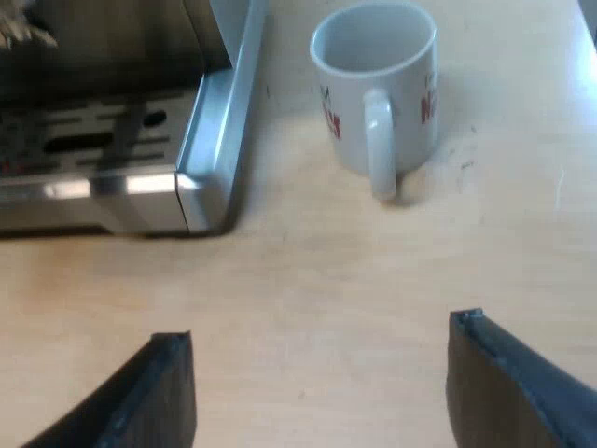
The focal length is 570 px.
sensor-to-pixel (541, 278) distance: 34.4 cm
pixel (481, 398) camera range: 10.1 cm
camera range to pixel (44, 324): 39.4 cm
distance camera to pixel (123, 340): 37.4 cm
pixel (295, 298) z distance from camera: 36.8 cm
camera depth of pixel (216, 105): 42.5 cm
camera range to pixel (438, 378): 31.8 cm
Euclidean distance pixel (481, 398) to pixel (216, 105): 36.0 cm
